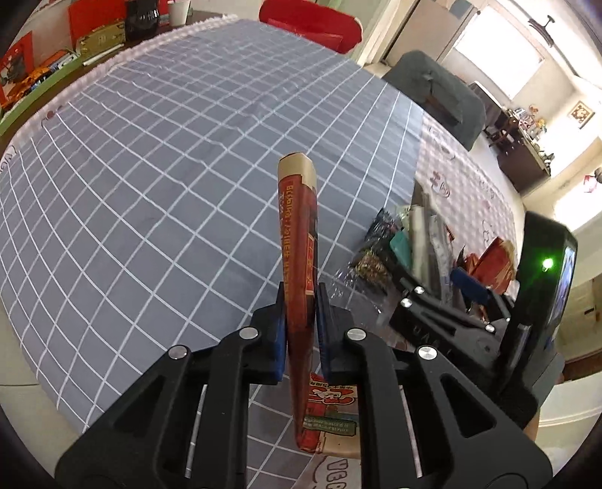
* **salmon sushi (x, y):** Can't see any salmon sushi
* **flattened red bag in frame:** Yes
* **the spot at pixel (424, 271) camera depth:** 180 millimetres
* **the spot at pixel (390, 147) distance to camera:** 336 millimetres
